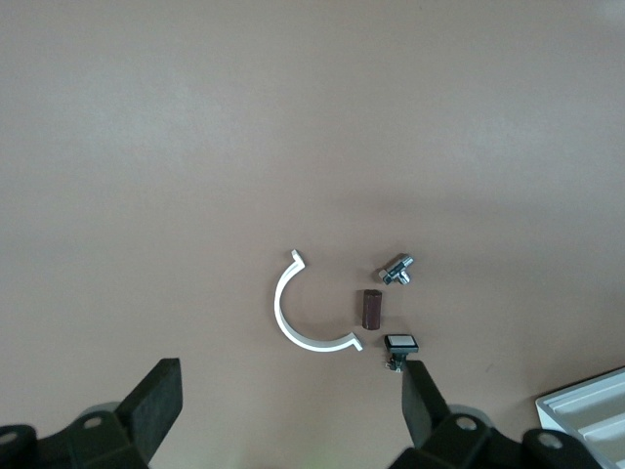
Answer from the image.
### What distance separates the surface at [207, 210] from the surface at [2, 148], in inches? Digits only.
12.0

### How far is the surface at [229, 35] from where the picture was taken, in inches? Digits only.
21.0

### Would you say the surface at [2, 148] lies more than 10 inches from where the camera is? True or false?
True

